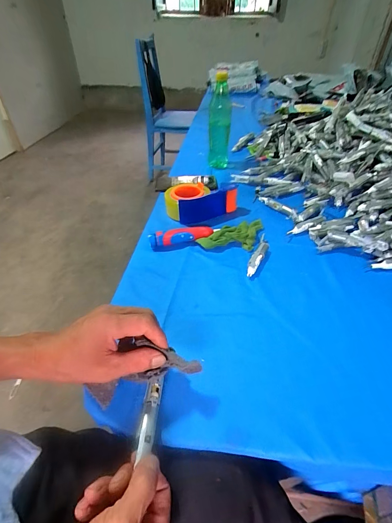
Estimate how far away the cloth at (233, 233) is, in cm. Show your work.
Edges: (196, 241), (258, 234)
True size ≈ 12.6 cm
Apparent size = √((258 − 196)² + (241 − 234)²) = 62 px
Focal length ≈ 280 px
Distance = focal length × true size / apparent size = 280 × 12.6 / 62 = 56.9 cm
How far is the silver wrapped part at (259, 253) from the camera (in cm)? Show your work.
Edges: (266, 240), (247, 277)
True size ≈ 7.7 cm
Apparent size = √((266 − 247)² + (277 − 240)²) = 42 px
Distance = focal length × true size / apparent size = 280 × 7.7 / 42 = 51.3 cm
